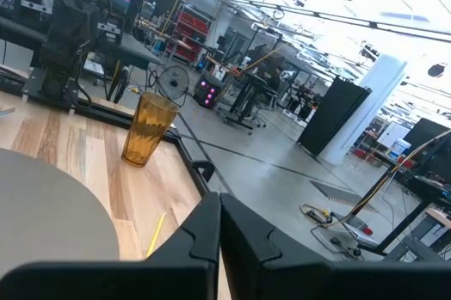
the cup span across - 7 cm
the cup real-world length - 17 cm
